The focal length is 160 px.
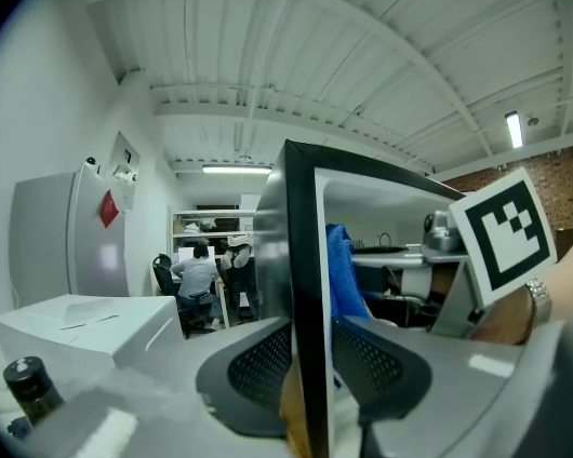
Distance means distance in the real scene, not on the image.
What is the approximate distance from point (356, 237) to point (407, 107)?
100.25 inches

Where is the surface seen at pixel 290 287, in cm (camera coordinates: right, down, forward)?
(0.2, 4.0, 10.6)

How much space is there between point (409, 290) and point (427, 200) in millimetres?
157

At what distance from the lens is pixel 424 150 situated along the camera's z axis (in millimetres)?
2465

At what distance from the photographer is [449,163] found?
2.679 m

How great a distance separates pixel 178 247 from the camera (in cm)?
278.0

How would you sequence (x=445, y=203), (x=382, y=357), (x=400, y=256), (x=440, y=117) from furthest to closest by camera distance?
1. (x=440, y=117)
2. (x=445, y=203)
3. (x=400, y=256)
4. (x=382, y=357)

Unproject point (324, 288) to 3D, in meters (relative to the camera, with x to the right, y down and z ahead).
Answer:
(0.027, 0.044, 0.111)

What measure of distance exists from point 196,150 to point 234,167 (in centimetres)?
87.6

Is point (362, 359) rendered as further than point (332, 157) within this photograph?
No

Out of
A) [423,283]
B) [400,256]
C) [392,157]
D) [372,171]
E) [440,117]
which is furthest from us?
[392,157]

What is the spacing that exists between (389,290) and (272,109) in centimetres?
250.6

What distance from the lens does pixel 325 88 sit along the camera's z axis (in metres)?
1.550

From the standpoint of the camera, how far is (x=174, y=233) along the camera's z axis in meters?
2.950

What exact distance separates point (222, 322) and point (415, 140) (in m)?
4.496

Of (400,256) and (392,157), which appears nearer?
(400,256)

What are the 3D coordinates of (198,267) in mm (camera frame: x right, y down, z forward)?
(-1266, 534, 2200)

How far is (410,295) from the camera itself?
94mm

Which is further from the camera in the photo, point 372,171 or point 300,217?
point 372,171

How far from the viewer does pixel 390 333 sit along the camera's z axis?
6.0 centimetres

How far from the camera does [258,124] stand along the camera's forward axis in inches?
88.87

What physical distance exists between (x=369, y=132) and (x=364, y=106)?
2.096ft

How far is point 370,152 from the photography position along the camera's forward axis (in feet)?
9.367
